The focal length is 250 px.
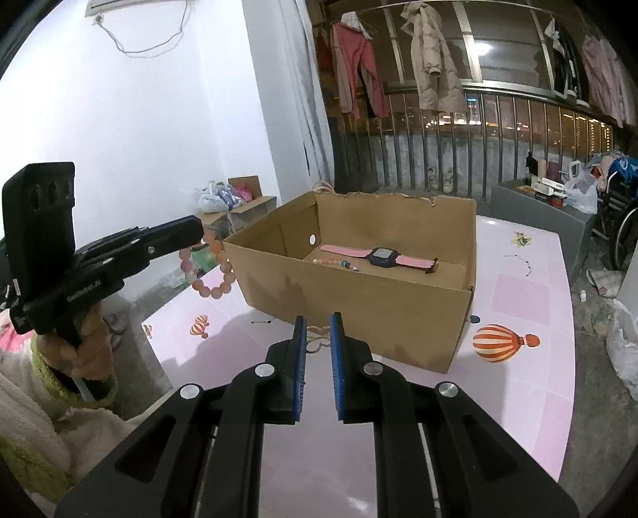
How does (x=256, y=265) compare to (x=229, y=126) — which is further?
(x=229, y=126)

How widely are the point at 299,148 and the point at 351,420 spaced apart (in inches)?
61.73

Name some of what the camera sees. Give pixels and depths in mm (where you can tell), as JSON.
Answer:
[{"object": "pink bead bracelet", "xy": [207, 275]}, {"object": "table", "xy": [518, 399]}, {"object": "open cardboard box", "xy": [359, 315], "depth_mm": 217}, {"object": "pink watch", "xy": [381, 256], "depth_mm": 380}]

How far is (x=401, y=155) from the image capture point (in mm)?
2157

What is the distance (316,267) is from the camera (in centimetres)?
21.4

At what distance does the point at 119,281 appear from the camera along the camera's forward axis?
0.376ft

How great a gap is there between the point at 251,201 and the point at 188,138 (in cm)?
64.4

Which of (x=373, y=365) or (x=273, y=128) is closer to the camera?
(x=373, y=365)

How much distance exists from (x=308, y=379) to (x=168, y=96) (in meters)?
1.765

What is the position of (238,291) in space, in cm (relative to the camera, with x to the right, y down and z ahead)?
(-13.0, 4.6, 39.4)

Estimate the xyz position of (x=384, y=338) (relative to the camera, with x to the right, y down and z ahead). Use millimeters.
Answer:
(64, 70, 215)

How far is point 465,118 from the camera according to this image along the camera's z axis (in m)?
1.550

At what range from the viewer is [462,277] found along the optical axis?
314 mm

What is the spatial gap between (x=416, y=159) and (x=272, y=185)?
4.936 feet

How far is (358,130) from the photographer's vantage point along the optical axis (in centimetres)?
224.2

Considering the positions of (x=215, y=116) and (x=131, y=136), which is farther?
(x=215, y=116)

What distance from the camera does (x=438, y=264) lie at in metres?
0.352

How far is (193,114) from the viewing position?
127.4 centimetres
